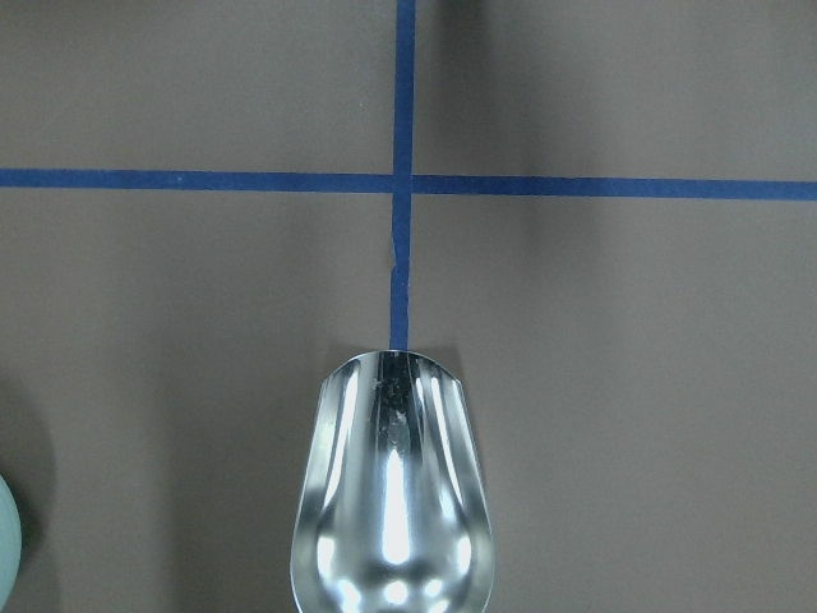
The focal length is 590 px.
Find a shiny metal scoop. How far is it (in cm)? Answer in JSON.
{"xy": [392, 529], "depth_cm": 28.6}
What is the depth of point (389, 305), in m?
0.31
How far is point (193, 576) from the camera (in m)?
0.32
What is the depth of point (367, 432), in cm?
29.4
